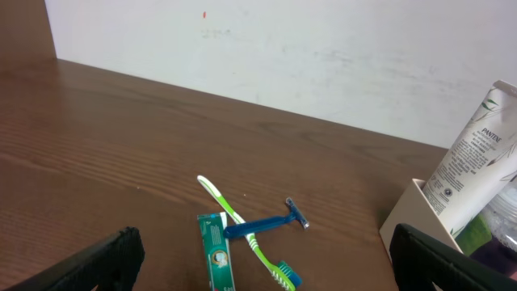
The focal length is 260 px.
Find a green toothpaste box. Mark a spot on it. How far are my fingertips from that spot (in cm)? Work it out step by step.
Where the fingertips would meet: at (258, 239), depth ~ 9.5 cm
Green toothpaste box: at (212, 221), depth ~ 29.3 cm
Ahead = object depth - fingertip depth = 29.3 - 9.5 = 19.8 cm
Right of the fingertips ~ -5.3 cm
Down from the fingertips ~ 5.1 cm
Straight-line distance = sqrt(ahead**2 + right**2 + down**2) = sqrt(19.8**2 + (-5.3)**2 + 5.1**2) = 21.1 cm
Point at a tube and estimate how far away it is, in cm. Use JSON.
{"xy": [477, 169], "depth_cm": 24.1}
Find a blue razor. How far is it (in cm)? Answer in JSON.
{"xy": [237, 230], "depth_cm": 28.5}
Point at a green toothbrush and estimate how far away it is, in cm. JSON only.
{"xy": [277, 270], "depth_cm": 25.9}
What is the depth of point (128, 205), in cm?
30.4
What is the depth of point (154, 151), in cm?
39.9
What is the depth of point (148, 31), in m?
0.568
